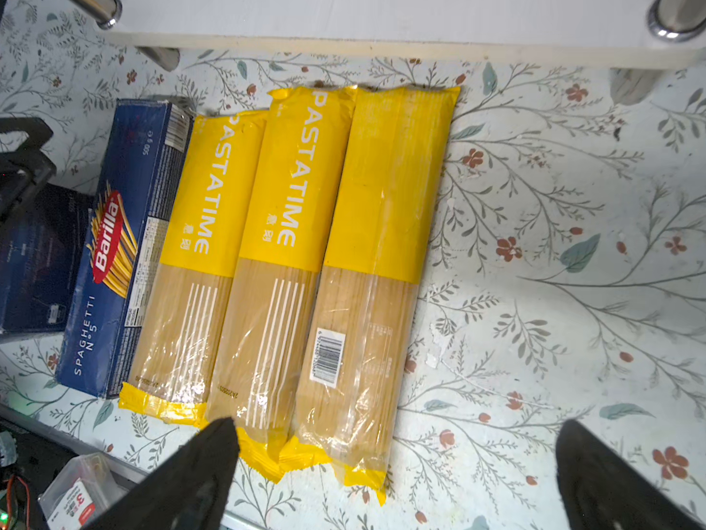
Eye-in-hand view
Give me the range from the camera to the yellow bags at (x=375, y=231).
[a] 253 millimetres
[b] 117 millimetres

[a] 253 millimetres

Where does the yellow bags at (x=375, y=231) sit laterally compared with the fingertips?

left by 13 millimetres

